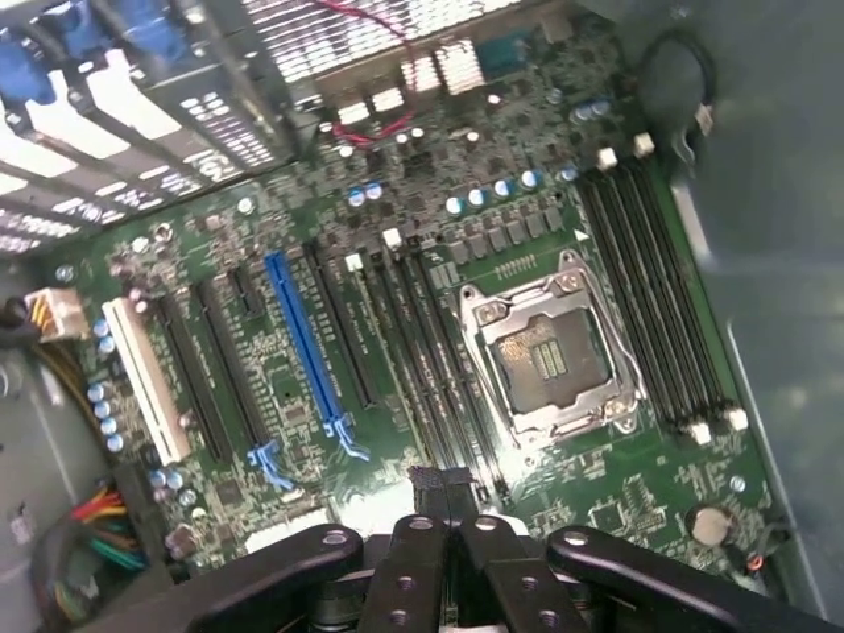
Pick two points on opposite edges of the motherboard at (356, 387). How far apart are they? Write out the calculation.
True span ≈ 31.1 cm
Edges: (132, 463), (695, 274)
Span in pixels = √((695 − 132)² + (463 − 274)²) = 594 px
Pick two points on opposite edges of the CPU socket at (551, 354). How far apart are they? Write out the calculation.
True span ≈ 8.1 cm
Edges: (527, 284), (578, 431)
Span in pixels = √((578 − 527)² + (431 − 284)²) = 156 px
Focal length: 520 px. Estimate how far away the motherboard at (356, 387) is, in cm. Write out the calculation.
Distance = focal length × true span / span in pixels = 520 × 31.1 / 594 = 27.2 cm
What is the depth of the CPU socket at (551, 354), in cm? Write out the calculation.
Distance = focal length × true span / span in pixels = 520 × 8.1 / 156 = 27.0 cm
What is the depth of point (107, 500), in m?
0.24
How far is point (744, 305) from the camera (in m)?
0.25
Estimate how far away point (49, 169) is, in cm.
18.8
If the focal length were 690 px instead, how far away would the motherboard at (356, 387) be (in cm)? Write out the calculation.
Distance = focal length × true span / span in pixels = 690 × 31.1 / 594 = 36.1 cm
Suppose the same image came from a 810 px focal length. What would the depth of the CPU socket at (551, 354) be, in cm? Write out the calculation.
Distance = focal length × true span / span in pixels = 810 × 8.1 / 156 = 42.1 cm
